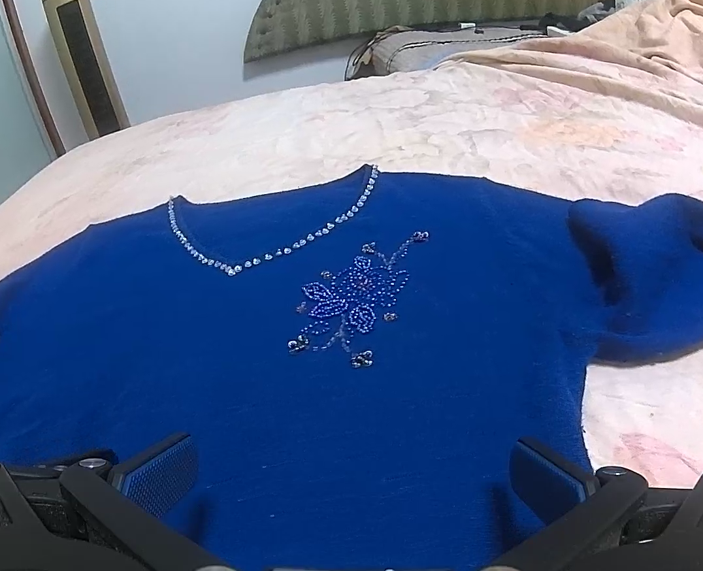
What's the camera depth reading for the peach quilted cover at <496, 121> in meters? 0.470
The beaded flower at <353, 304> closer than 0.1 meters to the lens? No.
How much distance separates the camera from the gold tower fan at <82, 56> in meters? 1.124
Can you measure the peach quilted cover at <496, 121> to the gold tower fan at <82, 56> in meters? 1.224
